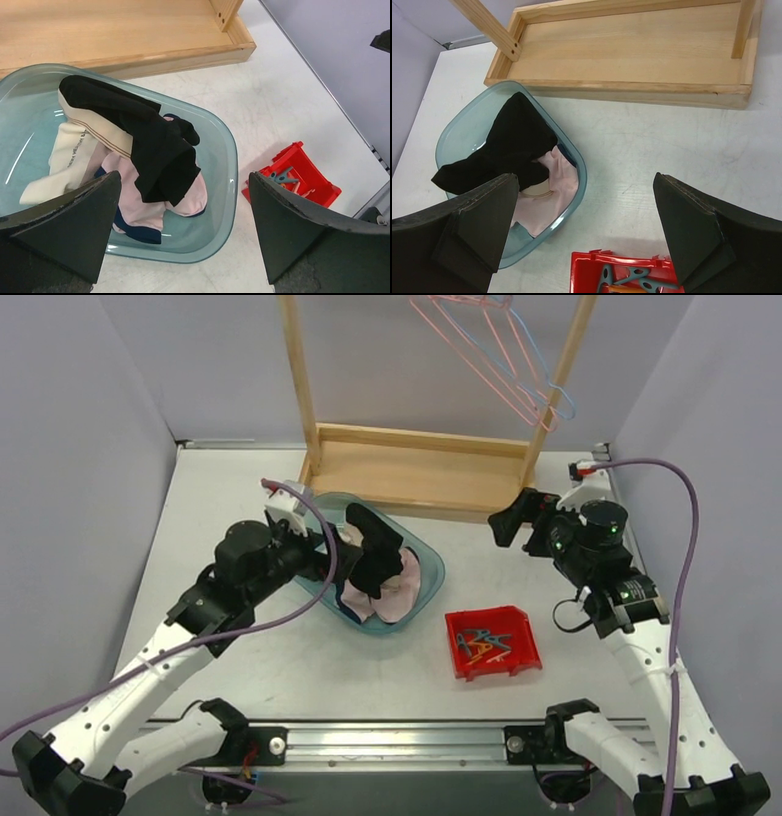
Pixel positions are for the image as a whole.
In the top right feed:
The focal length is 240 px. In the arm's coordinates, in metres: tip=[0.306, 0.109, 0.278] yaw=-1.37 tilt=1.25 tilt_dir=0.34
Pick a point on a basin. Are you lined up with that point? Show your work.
Basin: at (570, 212)
Spot straight below the gripper: (650, 211)
Gap right in the picture ≈ -0.109 m
Gap up in the picture ≈ -0.002 m
Picture right, in the arm's axes = (cos(yaw), sin(yaw)) = (cos(-1.37), sin(-1.37)) = (0.199, -0.980)
Picture up, in the arm's axes = (-sin(yaw), cos(yaw)) = (0.980, 0.199)
Move = gap right * picture right + gap up * picture up = -0.109 * (0.199, -0.980) + (-0.002) * (0.980, 0.199) = (-0.024, 0.106) m
New position = tip + move = (0.306, 0.109) + (-0.024, 0.106) = (0.282, 0.215) m
Length of the move = sqrt((-0.024)^2 + 0.106^2) = 0.109 m
Lined up (within 0.02 m)? 0.109 >= 0.02, so no
